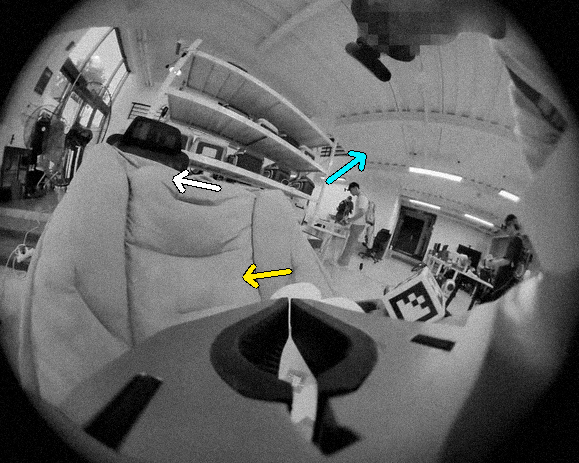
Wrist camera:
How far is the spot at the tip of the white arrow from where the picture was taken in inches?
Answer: Maybe 11 inches.
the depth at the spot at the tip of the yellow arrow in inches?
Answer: I'd estimate 16 inches.
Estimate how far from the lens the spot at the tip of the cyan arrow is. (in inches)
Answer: I'd say 134 inches.
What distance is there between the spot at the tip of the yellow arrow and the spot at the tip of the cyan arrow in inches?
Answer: Roughly 174 inches.
